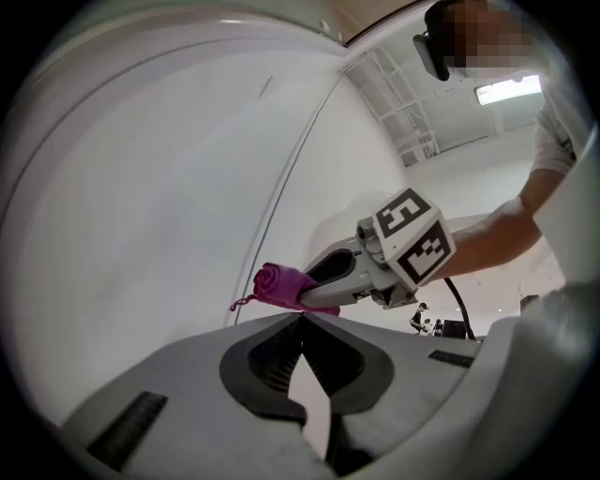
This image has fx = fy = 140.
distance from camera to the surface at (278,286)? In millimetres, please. 166
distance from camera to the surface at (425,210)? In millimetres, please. 107
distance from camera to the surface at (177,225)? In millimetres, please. 250
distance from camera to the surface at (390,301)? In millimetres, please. 144
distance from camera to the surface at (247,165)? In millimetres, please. 351
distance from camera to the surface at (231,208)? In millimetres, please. 324
